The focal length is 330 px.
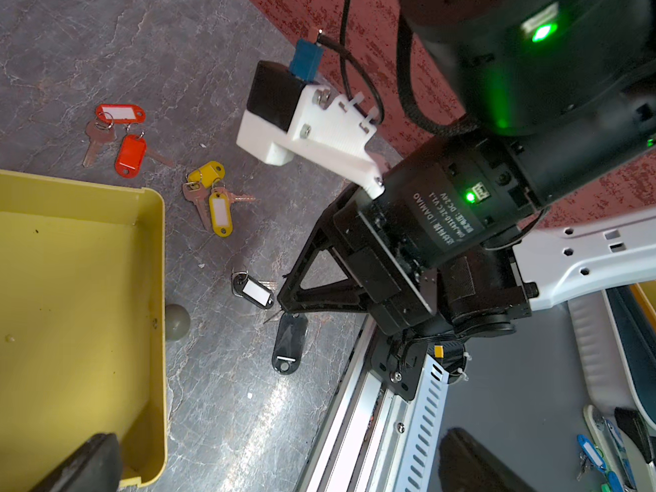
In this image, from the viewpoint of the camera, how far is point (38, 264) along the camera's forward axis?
0.236 m

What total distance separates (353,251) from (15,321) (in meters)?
0.252

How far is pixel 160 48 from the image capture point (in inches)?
15.46

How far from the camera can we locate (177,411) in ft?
0.856

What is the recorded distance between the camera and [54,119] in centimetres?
28.9

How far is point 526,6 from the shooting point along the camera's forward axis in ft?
0.304

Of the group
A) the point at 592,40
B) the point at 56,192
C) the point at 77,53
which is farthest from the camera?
the point at 77,53

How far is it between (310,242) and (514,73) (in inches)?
4.98

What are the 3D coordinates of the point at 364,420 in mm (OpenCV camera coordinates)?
(37, 175, 363)

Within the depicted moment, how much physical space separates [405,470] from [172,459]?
9.63 inches

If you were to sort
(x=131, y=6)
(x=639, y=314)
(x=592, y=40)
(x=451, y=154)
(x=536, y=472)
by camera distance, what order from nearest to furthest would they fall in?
(x=592, y=40) → (x=451, y=154) → (x=131, y=6) → (x=536, y=472) → (x=639, y=314)

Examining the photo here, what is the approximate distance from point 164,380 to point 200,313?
92mm

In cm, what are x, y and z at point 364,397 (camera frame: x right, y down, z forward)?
(3.8, 15.6, 37.4)

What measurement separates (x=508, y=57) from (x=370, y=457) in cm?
35.3

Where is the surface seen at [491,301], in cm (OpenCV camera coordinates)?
(14.6, 4.8, 33.0)

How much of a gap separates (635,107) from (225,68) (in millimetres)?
432

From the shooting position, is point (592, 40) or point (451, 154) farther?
point (451, 154)

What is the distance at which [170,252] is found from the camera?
1.008ft

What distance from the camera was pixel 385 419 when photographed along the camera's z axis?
37.8 cm

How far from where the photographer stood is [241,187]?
1.266 feet

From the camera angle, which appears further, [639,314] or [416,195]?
[639,314]

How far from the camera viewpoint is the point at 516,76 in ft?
0.360

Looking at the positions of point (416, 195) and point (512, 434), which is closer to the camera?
point (416, 195)
